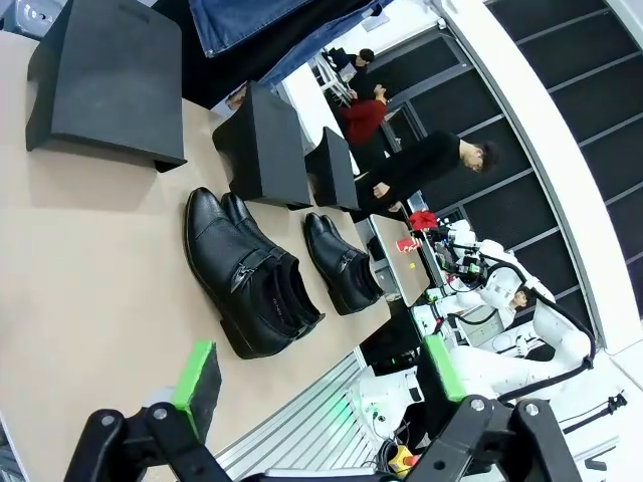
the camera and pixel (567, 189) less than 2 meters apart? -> No.
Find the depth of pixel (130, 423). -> 0.09 meters.
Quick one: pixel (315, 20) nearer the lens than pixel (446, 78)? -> Yes.
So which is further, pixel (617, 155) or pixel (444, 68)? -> Pixel (444, 68).
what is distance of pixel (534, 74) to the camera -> 3.43 meters.
